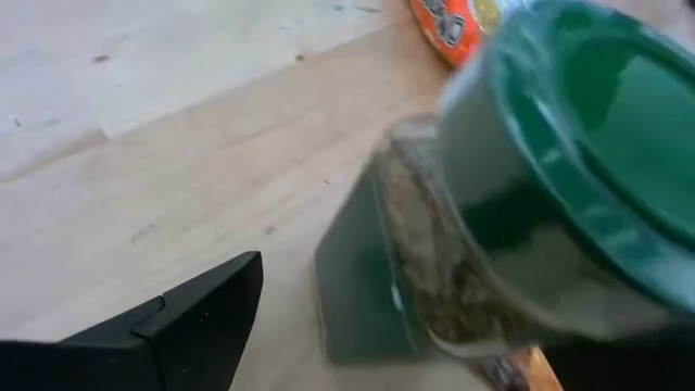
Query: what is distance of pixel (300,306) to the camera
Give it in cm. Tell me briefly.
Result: The estimated depth of pixel (300,306) from the camera is 12.5 centimetres.
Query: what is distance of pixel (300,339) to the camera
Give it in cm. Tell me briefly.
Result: The estimated depth of pixel (300,339) from the camera is 12.0 centimetres.
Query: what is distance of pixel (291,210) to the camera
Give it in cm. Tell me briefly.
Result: The estimated depth of pixel (291,210) from the camera is 14.0 centimetres.
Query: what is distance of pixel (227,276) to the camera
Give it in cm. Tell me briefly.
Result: The estimated depth of pixel (227,276) from the camera is 8.5 centimetres.
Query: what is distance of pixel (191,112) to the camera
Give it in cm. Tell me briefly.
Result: The estimated depth of pixel (191,112) from the camera is 14.6 centimetres.
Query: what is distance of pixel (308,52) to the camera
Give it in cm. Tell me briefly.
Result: The estimated depth of pixel (308,52) from the camera is 17.9 centimetres.
